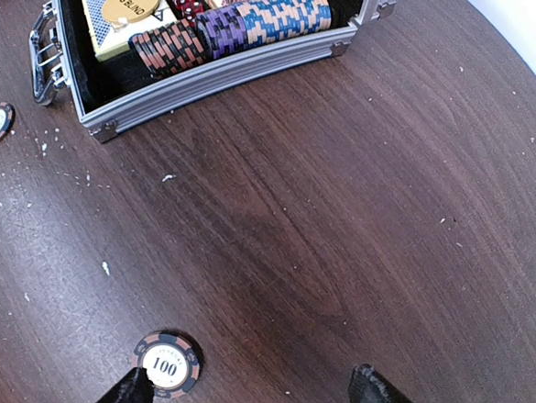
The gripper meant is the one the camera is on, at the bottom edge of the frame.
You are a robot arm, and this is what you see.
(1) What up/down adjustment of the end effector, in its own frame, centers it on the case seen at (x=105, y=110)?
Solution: The gripper's vertical error to the case seen at (x=105, y=110), expressed in its own frame, is 80 mm up.
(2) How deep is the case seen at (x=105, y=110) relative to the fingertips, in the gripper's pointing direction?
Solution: The approach-axis offset between the TCP and the case seen at (x=105, y=110) is 113 mm.
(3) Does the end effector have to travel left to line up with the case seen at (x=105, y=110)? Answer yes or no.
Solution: yes
